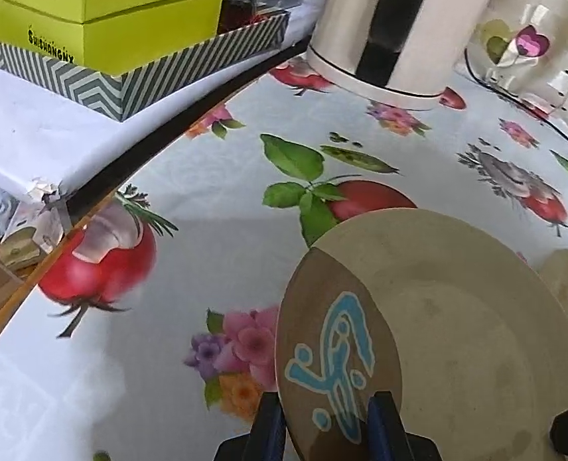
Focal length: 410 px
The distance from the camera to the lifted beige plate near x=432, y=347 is 14.1 cm.
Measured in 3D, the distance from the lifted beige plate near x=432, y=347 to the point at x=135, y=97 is 24.7 cm.
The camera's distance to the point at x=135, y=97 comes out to 26.6 cm.
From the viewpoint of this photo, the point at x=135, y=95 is 26.5 cm away.
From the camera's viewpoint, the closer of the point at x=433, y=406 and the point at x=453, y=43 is the point at x=433, y=406.
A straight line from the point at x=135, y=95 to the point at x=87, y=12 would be 7.4 cm long.
